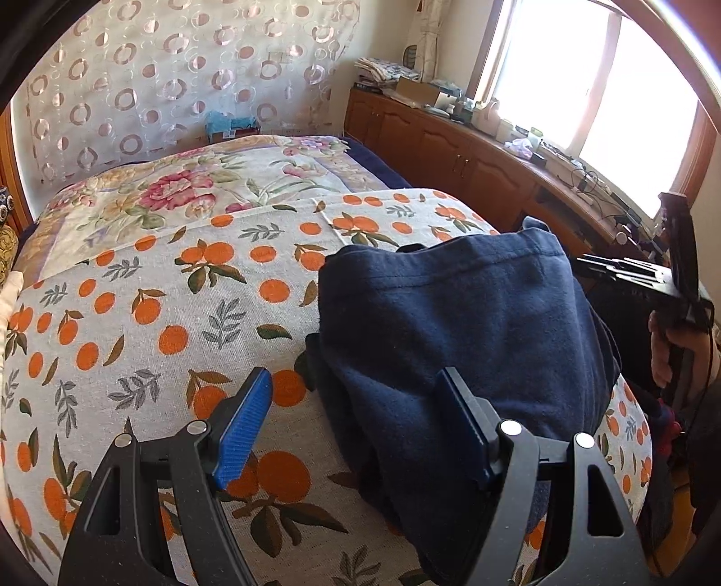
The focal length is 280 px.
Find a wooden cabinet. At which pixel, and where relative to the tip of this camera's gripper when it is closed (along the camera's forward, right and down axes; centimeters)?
[451, 144], offset (110.8, 51.7, -86.8)

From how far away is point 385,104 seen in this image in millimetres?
1465

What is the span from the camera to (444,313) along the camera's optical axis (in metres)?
0.135

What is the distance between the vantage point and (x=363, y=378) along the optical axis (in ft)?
0.390

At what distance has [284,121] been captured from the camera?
1.608m

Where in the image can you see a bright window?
(631, 77)

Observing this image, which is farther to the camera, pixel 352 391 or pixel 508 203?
pixel 508 203

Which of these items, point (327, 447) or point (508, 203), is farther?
point (508, 203)

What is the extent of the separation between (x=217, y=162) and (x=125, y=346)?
998 millimetres

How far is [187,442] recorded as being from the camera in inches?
2.53

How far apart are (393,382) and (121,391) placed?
15.5cm

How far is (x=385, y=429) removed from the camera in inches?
3.85

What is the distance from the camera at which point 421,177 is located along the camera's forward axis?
4.878 ft

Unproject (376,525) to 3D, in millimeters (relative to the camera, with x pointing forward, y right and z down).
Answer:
(102, 11, 106)

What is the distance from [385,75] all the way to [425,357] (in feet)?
6.371

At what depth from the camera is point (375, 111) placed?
155.4cm

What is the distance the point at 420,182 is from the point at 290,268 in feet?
5.022

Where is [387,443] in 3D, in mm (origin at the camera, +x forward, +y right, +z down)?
(95, 13, 52)

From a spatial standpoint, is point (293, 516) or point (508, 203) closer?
point (293, 516)
